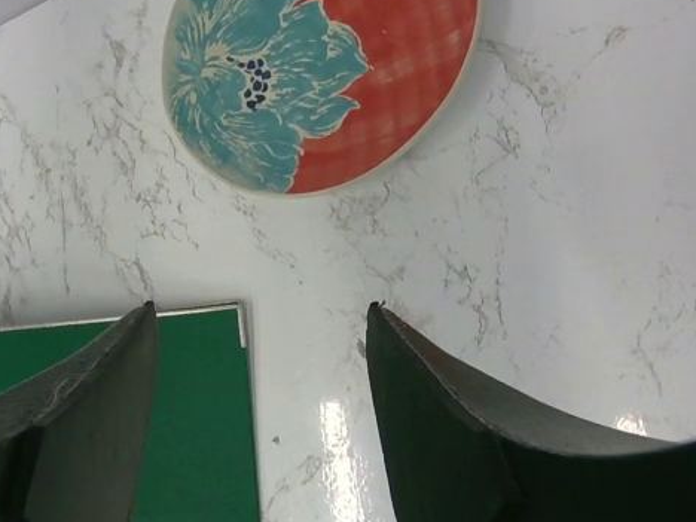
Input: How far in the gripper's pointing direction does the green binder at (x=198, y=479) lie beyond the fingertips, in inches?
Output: 1.7 in forward.
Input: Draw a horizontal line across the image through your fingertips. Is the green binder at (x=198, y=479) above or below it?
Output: The green binder at (x=198, y=479) appears below the fingertips in the image.
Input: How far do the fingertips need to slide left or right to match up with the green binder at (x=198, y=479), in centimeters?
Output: For the green binder at (x=198, y=479): 4.2 cm to the left.
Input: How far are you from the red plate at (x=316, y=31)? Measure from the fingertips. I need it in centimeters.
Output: Looks like 27.6 cm.
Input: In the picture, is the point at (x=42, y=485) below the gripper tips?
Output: Yes.
